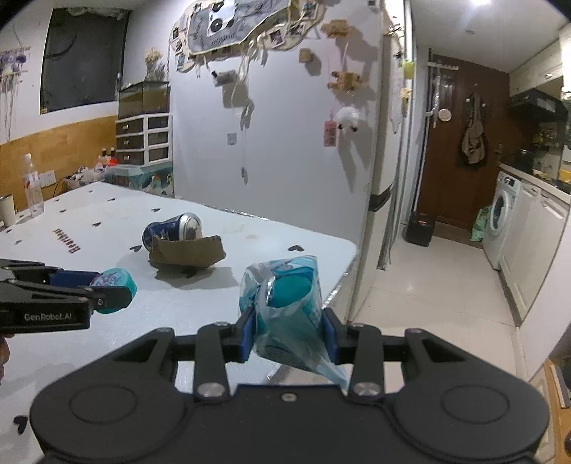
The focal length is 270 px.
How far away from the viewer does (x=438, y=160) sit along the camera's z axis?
2449mm

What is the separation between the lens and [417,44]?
5.925ft

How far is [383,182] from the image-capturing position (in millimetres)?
1022

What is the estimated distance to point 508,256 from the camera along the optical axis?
1600mm

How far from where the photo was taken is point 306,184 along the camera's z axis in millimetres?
1088

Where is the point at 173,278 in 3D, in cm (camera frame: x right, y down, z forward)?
(-18.2, 4.7, 37.7)

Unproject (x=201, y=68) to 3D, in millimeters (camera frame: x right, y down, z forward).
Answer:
(-465, -920, 1079)

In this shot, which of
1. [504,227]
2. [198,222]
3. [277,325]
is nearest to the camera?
[277,325]

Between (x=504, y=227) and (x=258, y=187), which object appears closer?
(x=258, y=187)

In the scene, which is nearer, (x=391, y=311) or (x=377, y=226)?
(x=377, y=226)

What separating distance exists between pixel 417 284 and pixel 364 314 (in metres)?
0.56

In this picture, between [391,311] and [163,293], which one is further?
[391,311]

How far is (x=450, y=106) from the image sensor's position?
2.16 meters

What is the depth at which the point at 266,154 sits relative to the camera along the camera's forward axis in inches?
44.01

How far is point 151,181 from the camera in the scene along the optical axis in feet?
4.36

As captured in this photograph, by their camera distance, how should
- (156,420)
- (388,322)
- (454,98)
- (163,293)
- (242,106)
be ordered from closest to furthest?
(156,420)
(163,293)
(242,106)
(388,322)
(454,98)

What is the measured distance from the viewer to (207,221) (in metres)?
0.58

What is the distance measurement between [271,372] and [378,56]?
1009 millimetres

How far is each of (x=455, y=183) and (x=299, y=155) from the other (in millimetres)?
2268

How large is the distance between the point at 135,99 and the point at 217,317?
1.45 meters

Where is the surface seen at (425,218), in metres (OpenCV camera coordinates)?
(1.265, -0.275, 2.290)

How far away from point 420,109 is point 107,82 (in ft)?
8.93

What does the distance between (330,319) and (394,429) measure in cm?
7.2
